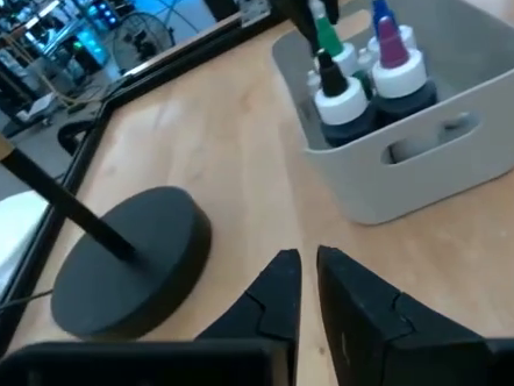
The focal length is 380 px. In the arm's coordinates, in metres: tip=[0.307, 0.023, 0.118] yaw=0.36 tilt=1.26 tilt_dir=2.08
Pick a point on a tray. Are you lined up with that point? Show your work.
Tray: pixel (429, 152)
Going straight down, the gripper lands: below the picture
Error right in the picture ≈ 0.059 m
Error up in the picture ≈ 0.109 m
Picture right, in the arm's axes = (cos(yaw), sin(yaw)) = (cos(0.36), sin(0.36)) = (0.936, 0.352)
Picture up, in the arm's axes = (-sin(yaw), cos(yaw)) = (-0.352, 0.936)
Move = error right × picture right + error up × picture up = 0.059 × (0.936, 0.352) + 0.109 × (-0.352, 0.936) = (0.017, 0.123) m
Target = tip + move = (0.307, 0.023) + (0.017, 0.123) = (0.324, 0.146) m
Length of the move = √(0.017² + 0.123²) = 0.124 m
Lined up (within 0.02 m)? 0.124 ≥ 0.02, so no
